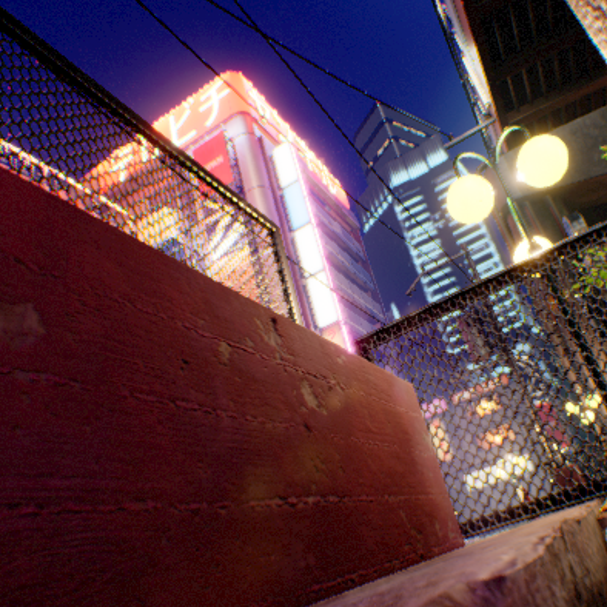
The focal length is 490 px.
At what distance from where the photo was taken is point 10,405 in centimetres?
70

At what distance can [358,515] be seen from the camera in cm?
131

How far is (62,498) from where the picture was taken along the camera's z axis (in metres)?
0.69

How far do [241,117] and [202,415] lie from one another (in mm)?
36067

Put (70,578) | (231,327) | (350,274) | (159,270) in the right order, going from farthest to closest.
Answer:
1. (350,274)
2. (231,327)
3. (159,270)
4. (70,578)

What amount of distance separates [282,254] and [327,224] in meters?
36.2

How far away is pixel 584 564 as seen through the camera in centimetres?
90

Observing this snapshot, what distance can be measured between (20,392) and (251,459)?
0.47 meters

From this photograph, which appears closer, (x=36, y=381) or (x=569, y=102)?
(x=36, y=381)

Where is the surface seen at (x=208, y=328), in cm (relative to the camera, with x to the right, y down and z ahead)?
(-20, 6, 114)

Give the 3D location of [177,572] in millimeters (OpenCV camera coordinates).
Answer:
(-191, 420, 770)

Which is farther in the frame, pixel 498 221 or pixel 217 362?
pixel 498 221

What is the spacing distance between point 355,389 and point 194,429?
2.73 ft

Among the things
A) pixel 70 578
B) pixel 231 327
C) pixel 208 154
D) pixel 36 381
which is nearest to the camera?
pixel 70 578

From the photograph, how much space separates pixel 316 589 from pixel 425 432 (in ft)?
4.16

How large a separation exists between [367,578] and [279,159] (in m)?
34.2

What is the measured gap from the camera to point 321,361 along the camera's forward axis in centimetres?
156

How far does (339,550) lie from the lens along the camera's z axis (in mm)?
1154

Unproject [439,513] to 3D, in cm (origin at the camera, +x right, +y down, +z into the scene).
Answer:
(55, 84, 185)

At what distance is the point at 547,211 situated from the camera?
1263 centimetres

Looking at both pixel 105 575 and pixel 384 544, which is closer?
pixel 105 575

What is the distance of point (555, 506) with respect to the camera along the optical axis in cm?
197

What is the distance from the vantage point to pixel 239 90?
36.0 metres
